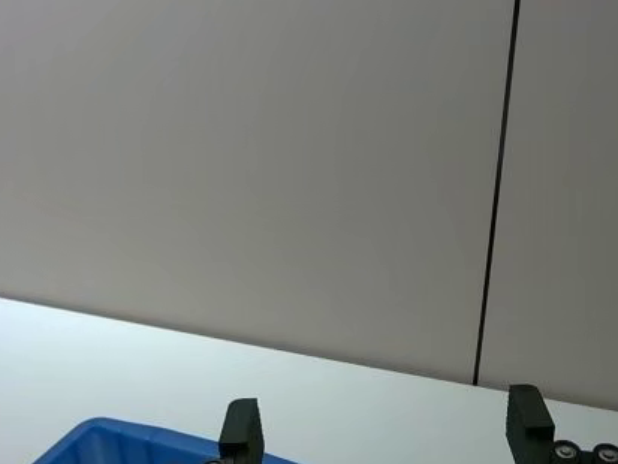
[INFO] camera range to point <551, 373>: 51.5 centimeters
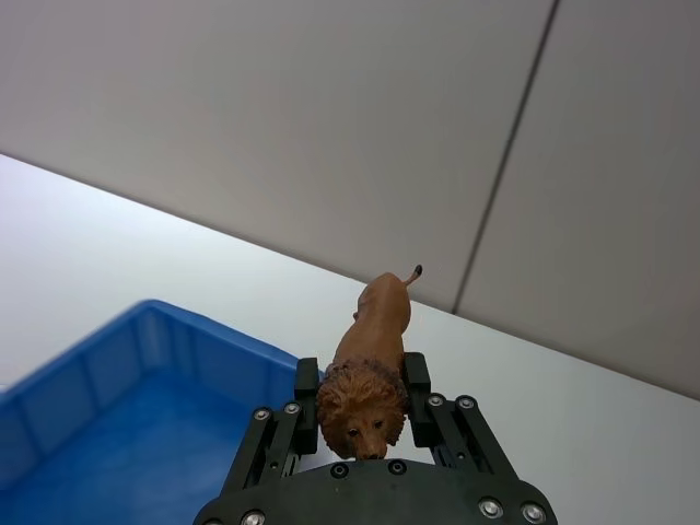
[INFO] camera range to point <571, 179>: 40.4 centimeters
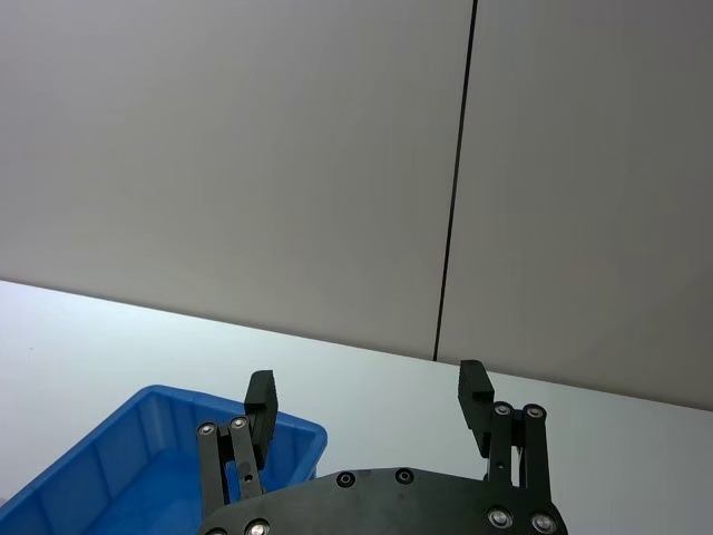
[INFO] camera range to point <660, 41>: 38.3 centimeters
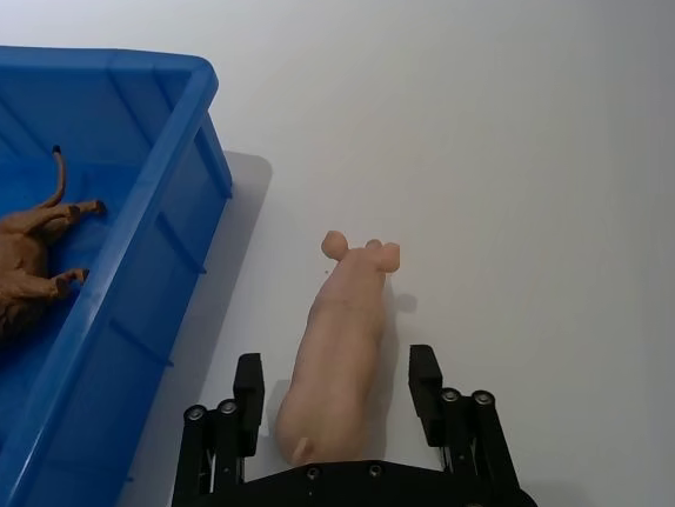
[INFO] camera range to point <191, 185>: 20.2 centimeters
